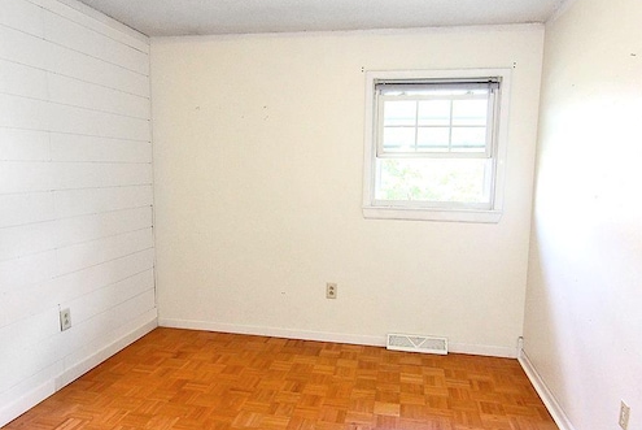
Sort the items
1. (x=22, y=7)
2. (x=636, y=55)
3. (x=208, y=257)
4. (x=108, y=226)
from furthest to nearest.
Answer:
(x=208, y=257)
(x=108, y=226)
(x=22, y=7)
(x=636, y=55)

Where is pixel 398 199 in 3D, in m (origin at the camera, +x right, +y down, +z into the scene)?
(0.56, -0.11, 3.57)

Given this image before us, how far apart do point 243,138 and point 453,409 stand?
2.32m

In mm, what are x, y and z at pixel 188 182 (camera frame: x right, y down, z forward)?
(-1028, -249, 3721)

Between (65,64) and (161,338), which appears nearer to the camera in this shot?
(65,64)

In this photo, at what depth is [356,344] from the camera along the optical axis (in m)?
3.59

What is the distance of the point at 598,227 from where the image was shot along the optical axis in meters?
2.17

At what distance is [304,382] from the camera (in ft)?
9.56

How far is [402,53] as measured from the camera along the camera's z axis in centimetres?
342

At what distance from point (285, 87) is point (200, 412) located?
2261 millimetres

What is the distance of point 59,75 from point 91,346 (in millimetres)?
1655

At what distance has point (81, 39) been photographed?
289 centimetres

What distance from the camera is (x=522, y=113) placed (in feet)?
10.9

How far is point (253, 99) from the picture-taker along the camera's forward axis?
11.8 feet

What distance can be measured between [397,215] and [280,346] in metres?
1.28

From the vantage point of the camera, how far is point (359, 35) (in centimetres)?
345

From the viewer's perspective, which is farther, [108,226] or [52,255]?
[108,226]

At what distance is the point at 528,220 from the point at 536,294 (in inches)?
20.7

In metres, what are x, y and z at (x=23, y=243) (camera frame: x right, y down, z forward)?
(-1.54, 0.15, 2.44)

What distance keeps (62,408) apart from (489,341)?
2.77 m

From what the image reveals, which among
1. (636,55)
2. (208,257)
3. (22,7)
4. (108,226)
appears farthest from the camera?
(208,257)

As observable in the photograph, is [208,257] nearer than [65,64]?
No

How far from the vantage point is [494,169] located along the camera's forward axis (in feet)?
11.1
